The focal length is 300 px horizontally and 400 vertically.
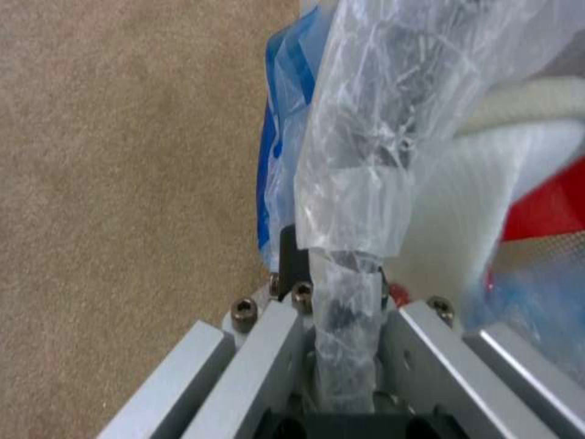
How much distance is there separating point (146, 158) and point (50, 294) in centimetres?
15.8

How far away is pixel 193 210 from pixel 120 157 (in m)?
0.10

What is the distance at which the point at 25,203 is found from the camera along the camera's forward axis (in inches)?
13.49

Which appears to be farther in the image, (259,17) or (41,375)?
(259,17)

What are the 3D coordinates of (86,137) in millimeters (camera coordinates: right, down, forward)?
(-260, -80, 375)

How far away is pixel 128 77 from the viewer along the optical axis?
0.41 metres

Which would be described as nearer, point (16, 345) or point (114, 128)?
point (16, 345)

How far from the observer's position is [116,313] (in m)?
0.34

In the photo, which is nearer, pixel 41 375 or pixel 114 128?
pixel 41 375

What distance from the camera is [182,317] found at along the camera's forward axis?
35.8cm

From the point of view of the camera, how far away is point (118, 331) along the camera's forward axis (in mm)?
338

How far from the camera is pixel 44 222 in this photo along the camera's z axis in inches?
13.51

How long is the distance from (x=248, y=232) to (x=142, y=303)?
0.471 ft

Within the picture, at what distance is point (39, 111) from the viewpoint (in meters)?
0.37

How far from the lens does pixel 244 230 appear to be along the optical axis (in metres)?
0.40

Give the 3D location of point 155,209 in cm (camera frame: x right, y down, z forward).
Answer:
(-17.3, -1.1, 37.7)

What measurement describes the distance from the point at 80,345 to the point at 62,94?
239mm

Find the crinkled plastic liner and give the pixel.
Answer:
(359,182)
